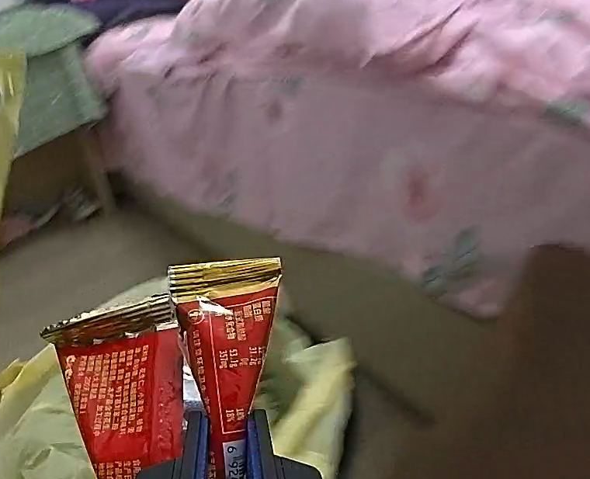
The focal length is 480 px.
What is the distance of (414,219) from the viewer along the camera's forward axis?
623 millimetres

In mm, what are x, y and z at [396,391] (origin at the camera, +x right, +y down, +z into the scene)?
(185, 263, 812)

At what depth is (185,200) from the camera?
1253 mm

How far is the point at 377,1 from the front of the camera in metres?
0.501

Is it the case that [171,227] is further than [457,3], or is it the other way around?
[171,227]

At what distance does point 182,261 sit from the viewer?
134.4cm

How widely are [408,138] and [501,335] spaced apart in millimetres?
361

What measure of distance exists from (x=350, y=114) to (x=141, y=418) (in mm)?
590

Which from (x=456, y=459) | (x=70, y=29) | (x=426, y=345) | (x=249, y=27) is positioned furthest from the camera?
(x=70, y=29)

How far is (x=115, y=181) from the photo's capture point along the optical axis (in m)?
1.710

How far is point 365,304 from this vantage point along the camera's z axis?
794 mm

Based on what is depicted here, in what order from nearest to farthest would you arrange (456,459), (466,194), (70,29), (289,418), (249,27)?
(456,459) < (289,418) < (466,194) < (249,27) < (70,29)

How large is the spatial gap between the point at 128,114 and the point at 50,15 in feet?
1.463

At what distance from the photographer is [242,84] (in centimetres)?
83.3

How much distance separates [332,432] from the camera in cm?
22.1

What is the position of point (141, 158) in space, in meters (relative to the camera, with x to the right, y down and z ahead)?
(-0.462, -0.257, 1.414)

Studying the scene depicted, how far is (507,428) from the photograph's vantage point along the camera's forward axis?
0.697 ft

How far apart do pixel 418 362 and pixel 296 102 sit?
1.463 ft

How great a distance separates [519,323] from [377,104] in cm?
39.5

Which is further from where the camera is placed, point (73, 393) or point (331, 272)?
point (331, 272)

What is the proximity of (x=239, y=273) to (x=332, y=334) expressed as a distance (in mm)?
816

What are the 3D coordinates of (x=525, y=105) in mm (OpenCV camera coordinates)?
(234, -139, 432)

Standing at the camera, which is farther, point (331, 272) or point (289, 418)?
point (331, 272)
